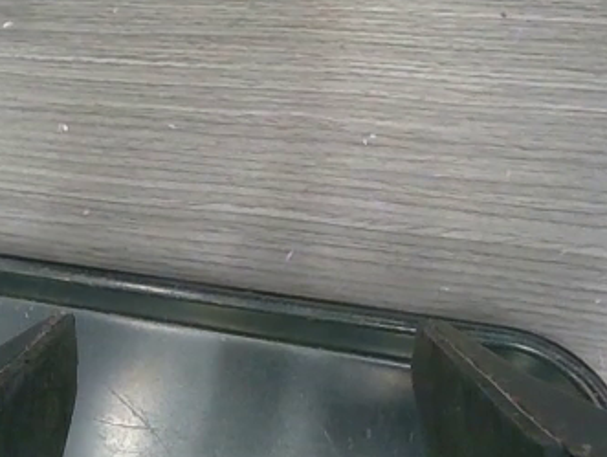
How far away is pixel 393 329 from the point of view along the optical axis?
0.222 m

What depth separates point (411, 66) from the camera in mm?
251

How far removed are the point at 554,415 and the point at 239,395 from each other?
6.35 inches

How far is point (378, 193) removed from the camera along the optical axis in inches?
9.70

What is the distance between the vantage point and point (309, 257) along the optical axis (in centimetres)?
24.7

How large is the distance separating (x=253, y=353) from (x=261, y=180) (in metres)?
0.060

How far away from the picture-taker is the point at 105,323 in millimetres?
256

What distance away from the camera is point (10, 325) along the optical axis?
0.865 ft

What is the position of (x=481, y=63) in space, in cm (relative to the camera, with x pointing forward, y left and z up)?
(24.7, -5.9, 5.5)

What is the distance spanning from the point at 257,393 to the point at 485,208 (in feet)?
0.317

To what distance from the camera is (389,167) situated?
24.7cm

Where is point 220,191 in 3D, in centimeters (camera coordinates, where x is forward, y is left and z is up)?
(25.7, 3.0, 1.3)

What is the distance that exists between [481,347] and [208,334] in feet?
0.458

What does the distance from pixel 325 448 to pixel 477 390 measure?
0.445 ft

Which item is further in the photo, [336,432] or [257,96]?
[257,96]

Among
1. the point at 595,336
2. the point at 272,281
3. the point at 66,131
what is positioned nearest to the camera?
the point at 595,336

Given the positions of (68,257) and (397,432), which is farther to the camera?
(68,257)

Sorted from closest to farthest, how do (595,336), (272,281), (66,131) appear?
1. (595,336)
2. (272,281)
3. (66,131)

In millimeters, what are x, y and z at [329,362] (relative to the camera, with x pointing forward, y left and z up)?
(238, -8, -44)

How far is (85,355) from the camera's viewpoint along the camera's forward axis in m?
0.255

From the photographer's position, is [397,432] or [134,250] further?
[134,250]

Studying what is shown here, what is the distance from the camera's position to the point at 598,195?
23.3 centimetres

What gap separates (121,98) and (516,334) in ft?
0.538
